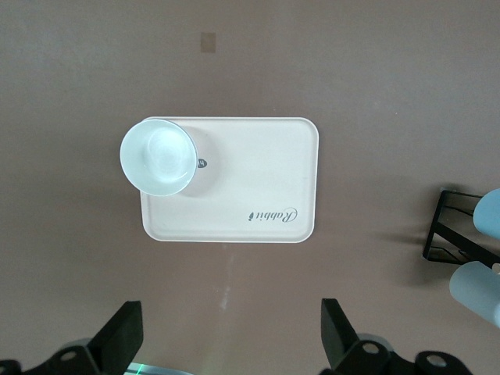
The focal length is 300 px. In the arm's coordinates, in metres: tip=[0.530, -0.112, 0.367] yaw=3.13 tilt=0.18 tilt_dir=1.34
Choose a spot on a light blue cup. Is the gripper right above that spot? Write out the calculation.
Light blue cup: pixel (487, 211)
Going straight down, the gripper lands at: (254, 172)
Gap right in the image ≈ 0.339 m
Gap up in the image ≈ -0.045 m
Image right, in the arm's axes = (cos(yaw), sin(yaw)) = (cos(3.13), sin(3.13)) = (-1.000, 0.012)
Image up, in the arm's axes = (-sin(yaw), cos(yaw)) = (-0.012, -1.000)
Move = gap right · image right + gap up · image up = 0.339 · (-1.000, 0.012) + (-0.045) · (-0.012, -1.000) = (-0.338, 0.049) m
Goal = tip + move = (0.530, -0.112) + (-0.338, 0.049) = (0.192, -0.063) m
Distance to move = √((-0.338)² + 0.049²) = 0.342 m
Lined up (within 0.02 m)? 0.342 ≥ 0.02, so no
